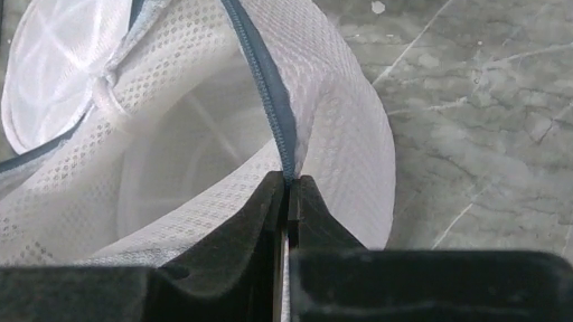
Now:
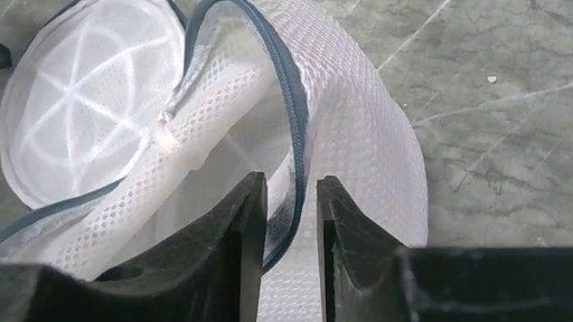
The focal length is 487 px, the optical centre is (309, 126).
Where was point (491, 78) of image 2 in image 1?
out of view
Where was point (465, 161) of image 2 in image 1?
[550, 109]
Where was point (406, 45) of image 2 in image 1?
out of view
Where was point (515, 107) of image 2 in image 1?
out of view
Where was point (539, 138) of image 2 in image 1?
out of view
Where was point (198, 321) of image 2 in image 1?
on the gripper
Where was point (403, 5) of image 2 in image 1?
out of view
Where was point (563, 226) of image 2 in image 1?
out of view
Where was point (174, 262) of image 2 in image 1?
on the gripper
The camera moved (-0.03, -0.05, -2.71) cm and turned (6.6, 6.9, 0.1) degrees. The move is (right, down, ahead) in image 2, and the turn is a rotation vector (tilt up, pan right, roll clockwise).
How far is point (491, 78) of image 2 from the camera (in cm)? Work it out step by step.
Same point in image 1: out of view, so can't triangulate
Depth ~ 26.1 cm
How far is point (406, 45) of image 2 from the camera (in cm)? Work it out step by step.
Same point in image 1: out of view, so can't triangulate
Depth ~ 27.8 cm
